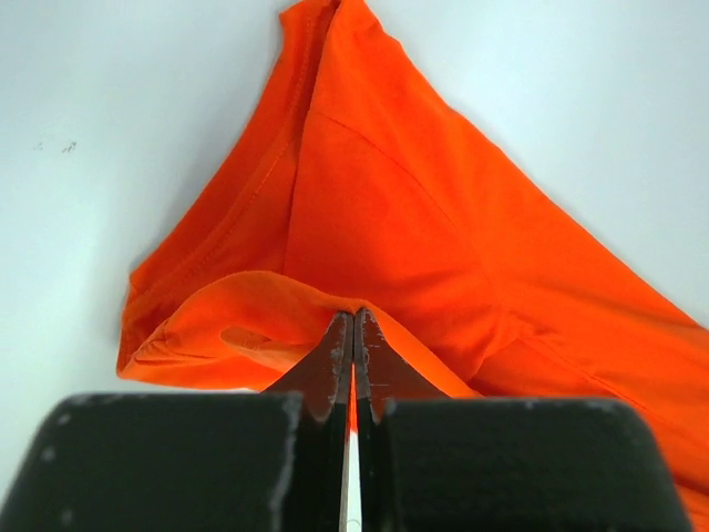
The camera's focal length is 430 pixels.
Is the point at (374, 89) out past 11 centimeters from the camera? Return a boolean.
true

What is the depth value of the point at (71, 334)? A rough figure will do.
Maybe 25 centimeters.

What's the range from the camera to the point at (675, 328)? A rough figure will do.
It's 35 centimeters away.

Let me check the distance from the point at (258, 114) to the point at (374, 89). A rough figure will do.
Approximately 7 centimeters.

